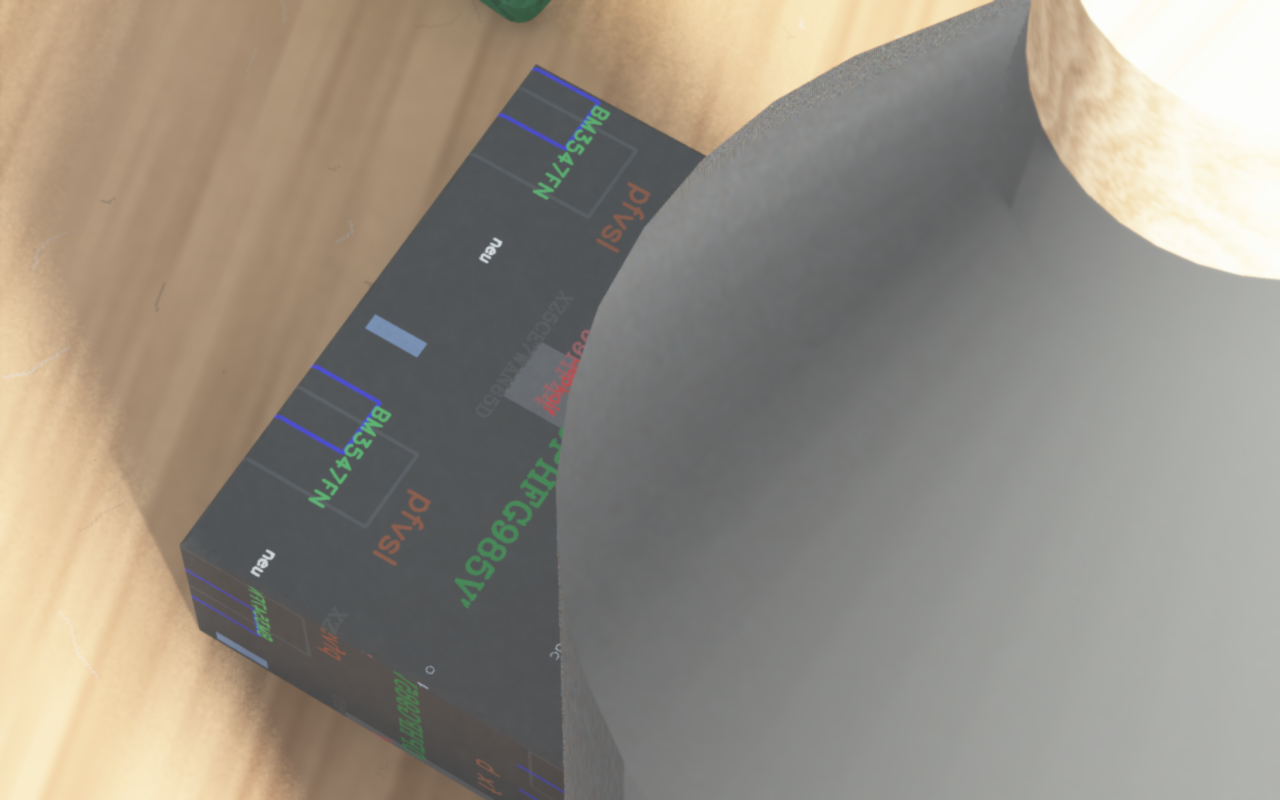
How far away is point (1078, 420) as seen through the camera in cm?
24.3

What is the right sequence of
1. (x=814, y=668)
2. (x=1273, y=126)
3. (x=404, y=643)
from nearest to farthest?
(x=1273, y=126) → (x=814, y=668) → (x=404, y=643)

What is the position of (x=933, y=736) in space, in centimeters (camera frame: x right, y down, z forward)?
(1.9, 2.2, 26.0)

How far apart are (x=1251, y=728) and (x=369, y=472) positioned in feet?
0.90

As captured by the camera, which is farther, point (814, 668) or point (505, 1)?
point (505, 1)

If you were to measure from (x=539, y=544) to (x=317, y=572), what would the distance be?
0.03 meters

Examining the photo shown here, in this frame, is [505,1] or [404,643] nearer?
[404,643]

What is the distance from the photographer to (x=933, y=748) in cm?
26.1

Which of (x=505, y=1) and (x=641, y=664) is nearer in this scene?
(x=641, y=664)

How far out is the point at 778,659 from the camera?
26.7 centimetres

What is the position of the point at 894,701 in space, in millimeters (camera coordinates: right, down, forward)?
(17, 20, 261)

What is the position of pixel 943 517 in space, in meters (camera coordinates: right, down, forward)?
(0.020, 0.008, 0.252)

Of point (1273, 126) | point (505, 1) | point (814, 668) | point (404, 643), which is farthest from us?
point (505, 1)

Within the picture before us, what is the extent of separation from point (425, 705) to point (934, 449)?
0.27m

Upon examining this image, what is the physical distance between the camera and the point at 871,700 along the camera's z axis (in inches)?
10.32

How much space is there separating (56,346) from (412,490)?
0.07m

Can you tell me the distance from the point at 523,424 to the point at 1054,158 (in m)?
0.29

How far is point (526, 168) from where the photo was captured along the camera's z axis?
21.17 inches

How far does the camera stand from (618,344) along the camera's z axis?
0.29 meters

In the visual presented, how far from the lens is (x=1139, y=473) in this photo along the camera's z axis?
24.3cm

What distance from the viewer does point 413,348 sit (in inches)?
20.67

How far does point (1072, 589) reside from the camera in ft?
0.82

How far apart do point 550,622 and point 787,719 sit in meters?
0.24
